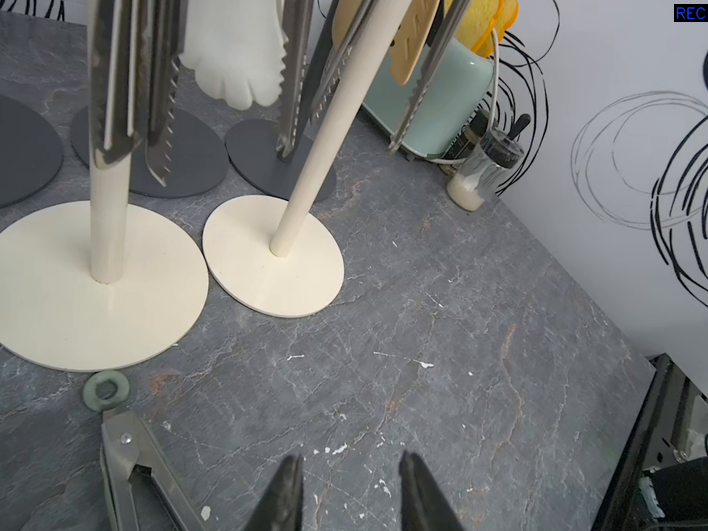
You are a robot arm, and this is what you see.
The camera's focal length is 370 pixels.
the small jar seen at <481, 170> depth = 560 millimeters
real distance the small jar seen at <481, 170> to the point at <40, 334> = 543 millimeters
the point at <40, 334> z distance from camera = 224 millimeters
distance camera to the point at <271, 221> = 377 millimeters
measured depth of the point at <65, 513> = 187 millimeters
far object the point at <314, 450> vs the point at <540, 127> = The point at <540, 127>
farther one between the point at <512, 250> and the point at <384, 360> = The point at <512, 250>
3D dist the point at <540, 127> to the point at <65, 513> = 777 millimeters
